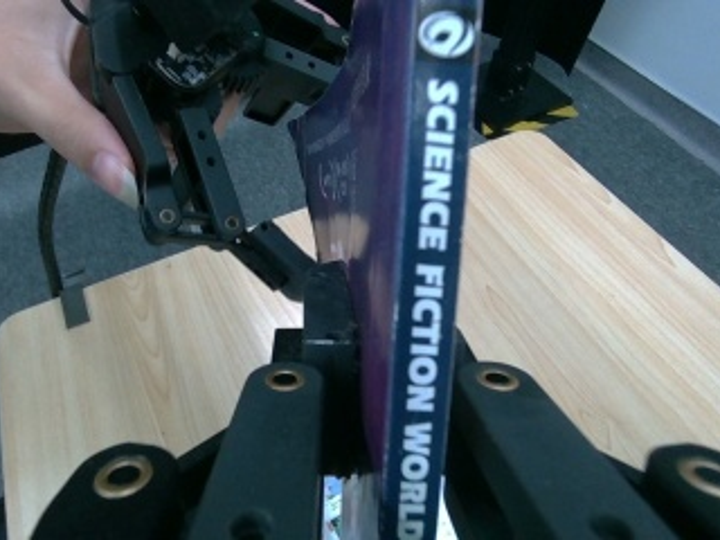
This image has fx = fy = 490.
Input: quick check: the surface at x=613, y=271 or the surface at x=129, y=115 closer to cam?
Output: The surface at x=129, y=115.
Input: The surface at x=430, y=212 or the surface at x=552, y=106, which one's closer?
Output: The surface at x=430, y=212.
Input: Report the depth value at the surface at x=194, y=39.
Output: 168 millimeters.
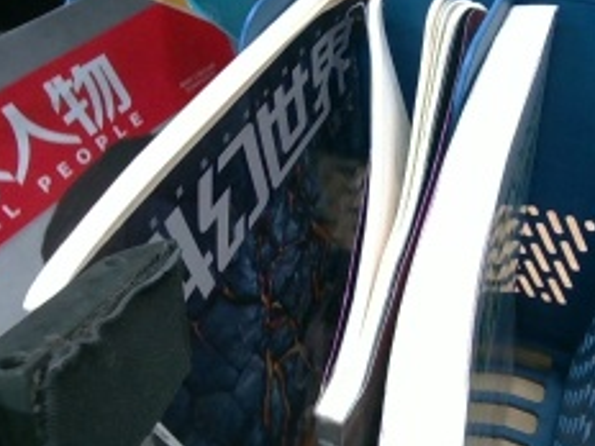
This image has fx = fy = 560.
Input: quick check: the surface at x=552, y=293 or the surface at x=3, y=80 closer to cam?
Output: The surface at x=3, y=80.
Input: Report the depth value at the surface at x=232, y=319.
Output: 221 millimeters.
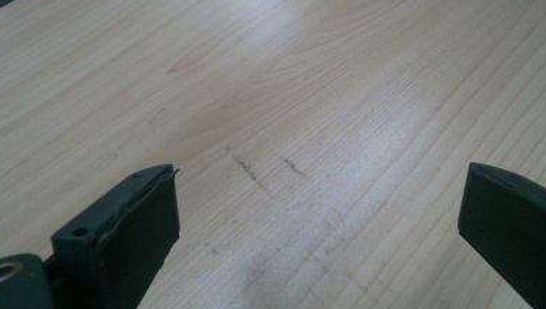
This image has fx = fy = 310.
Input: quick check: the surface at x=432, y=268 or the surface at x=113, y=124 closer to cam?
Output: The surface at x=432, y=268.
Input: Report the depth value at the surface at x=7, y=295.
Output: 53 millimeters.
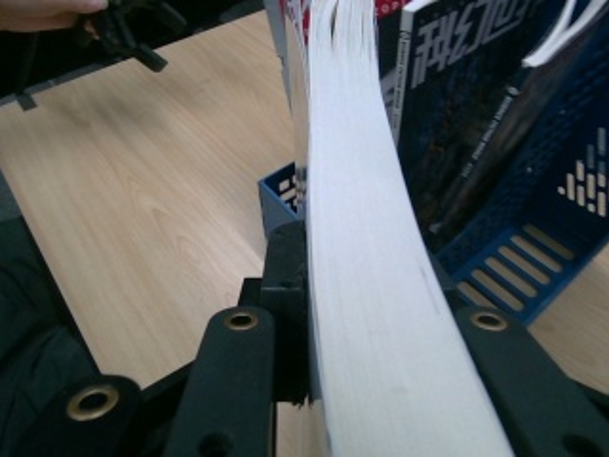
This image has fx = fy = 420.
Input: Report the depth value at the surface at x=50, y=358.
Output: 469 millimeters.
